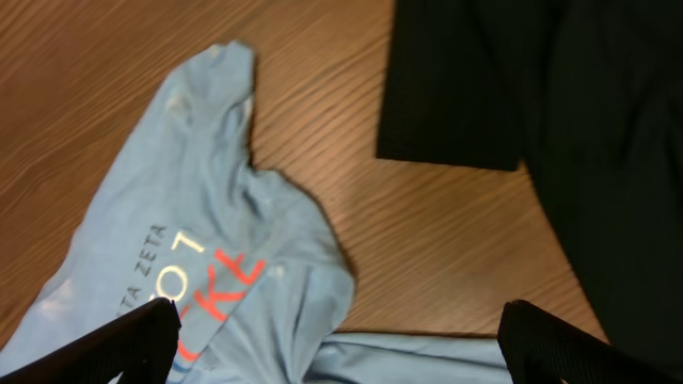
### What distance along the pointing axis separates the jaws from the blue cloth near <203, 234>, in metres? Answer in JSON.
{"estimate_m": 0.227}

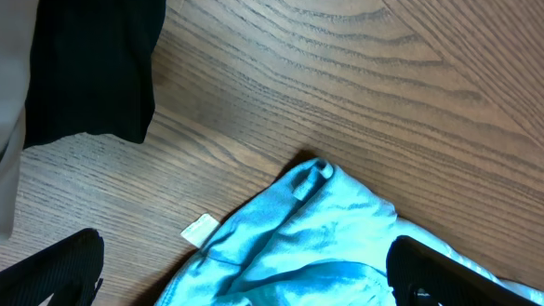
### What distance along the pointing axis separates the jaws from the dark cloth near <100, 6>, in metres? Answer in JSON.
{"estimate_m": 0.040}

